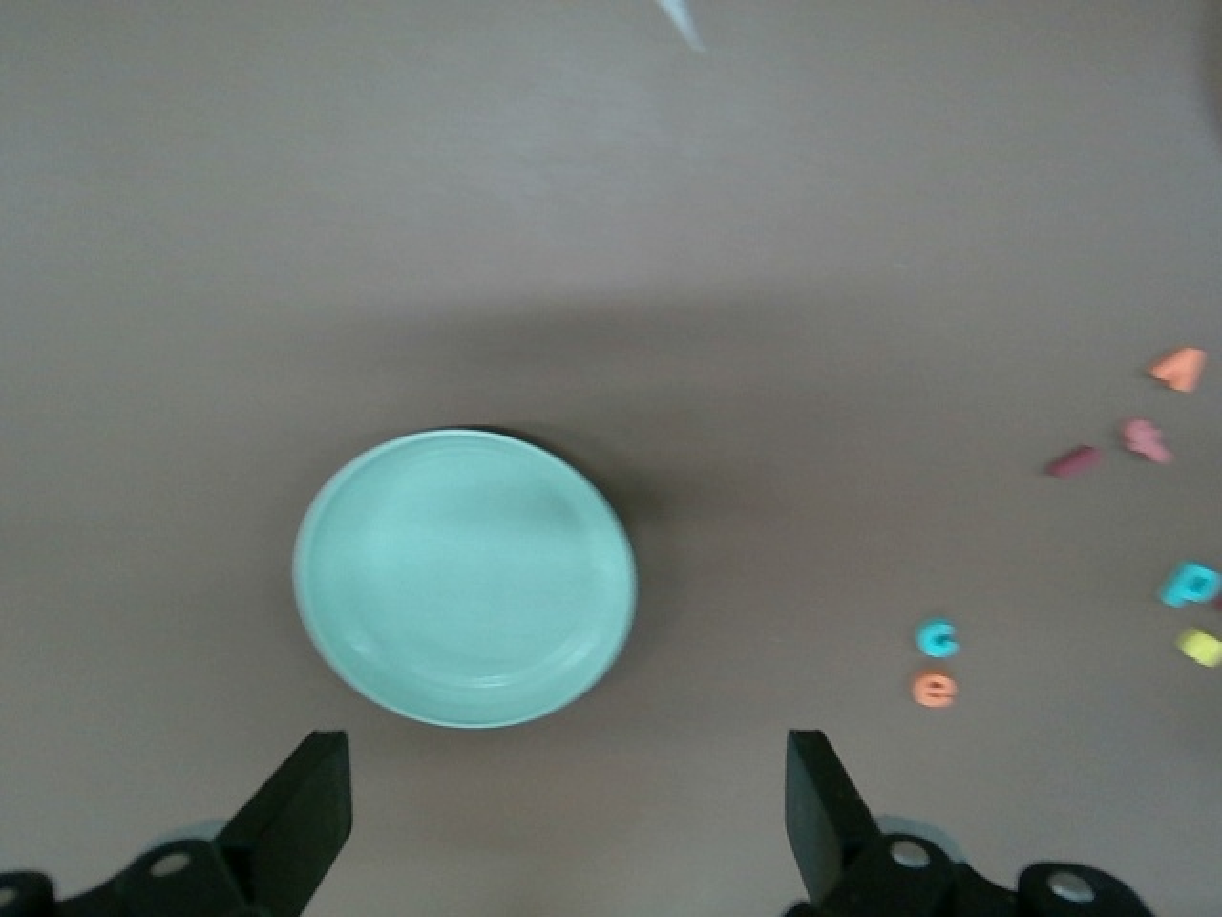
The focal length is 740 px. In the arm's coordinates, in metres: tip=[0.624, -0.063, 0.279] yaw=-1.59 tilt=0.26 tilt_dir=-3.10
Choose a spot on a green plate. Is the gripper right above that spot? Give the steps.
Green plate: pixel (464, 572)
Spot straight below the gripper: (589, 404)
Error right in the picture ≈ -0.080 m
Error up in the picture ≈ -0.104 m
Picture right, in the arm's axes = (cos(yaw), sin(yaw)) = (cos(-1.59), sin(-1.59)) = (-0.019, -1.000)
Picture up, in the arm's axes = (-sin(yaw), cos(yaw)) = (1.000, -0.019)
Move = error right · picture right + error up · picture up = -0.080 · (-0.019, -1.000) + (-0.104) · (1.000, -0.019) = (-0.102, 0.082) m
Goal = tip + move = (0.624, -0.063) + (-0.102, 0.082) = (0.522, 0.019) m
Distance to move = √((-0.102)² + 0.082²) = 0.131 m
Lined up (within 0.02 m)? 0.131 ≥ 0.02, so no
